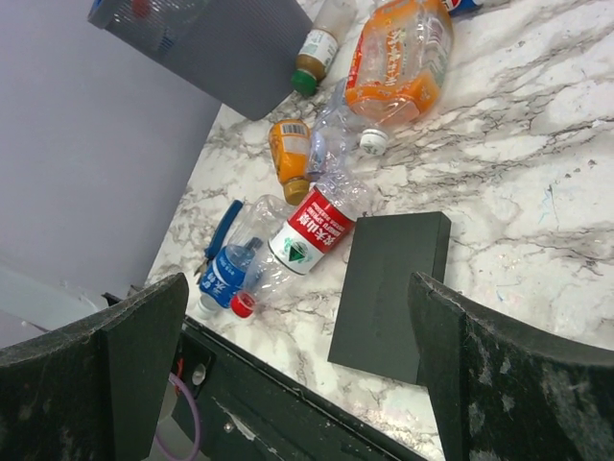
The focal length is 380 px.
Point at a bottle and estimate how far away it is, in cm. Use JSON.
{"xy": [336, 16], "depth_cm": 59.8}
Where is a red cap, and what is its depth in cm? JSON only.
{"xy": [242, 303], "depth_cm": 47.4}
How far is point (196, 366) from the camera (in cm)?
55.1
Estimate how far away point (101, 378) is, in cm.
9.0
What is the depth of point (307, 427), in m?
0.396
